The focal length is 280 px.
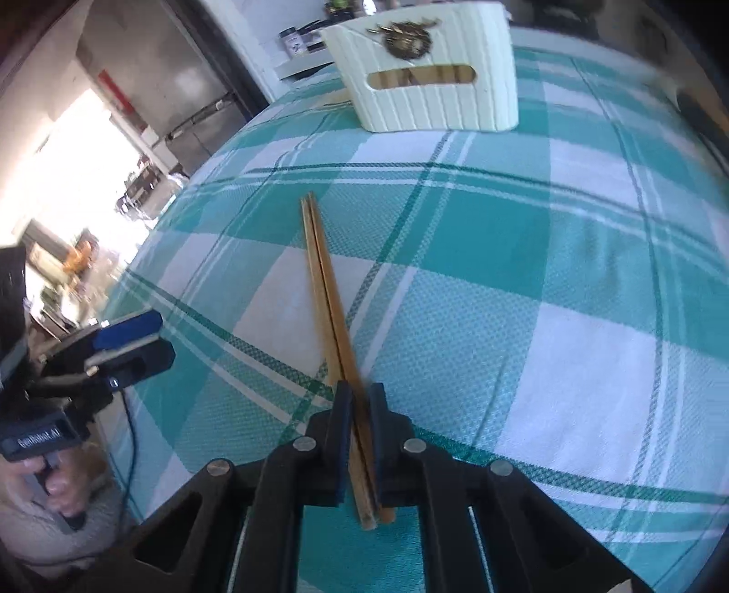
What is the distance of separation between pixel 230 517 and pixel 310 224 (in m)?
0.185

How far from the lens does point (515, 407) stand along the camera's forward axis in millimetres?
102

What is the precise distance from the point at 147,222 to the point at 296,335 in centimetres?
431.7

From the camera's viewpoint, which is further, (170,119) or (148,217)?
(148,217)

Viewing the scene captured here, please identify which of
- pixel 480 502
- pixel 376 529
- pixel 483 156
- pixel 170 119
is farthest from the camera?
pixel 170 119

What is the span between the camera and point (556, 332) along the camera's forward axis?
0.108 metres

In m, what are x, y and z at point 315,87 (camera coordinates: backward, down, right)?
(-0.429, -0.468, -0.091)

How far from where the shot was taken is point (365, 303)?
0.151 m

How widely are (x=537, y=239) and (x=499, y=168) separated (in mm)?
72

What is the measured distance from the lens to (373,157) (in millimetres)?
217

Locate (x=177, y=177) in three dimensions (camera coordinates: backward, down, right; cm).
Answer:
(-144.8, -95.1, -125.6)

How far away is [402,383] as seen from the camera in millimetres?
125

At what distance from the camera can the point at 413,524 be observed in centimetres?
9.3

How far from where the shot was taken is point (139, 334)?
156 mm

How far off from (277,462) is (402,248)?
13.1 cm

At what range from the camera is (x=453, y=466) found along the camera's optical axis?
66 millimetres

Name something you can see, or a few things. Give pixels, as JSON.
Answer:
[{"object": "holder", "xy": [428, 77]}]

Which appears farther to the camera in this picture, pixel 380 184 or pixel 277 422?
pixel 380 184
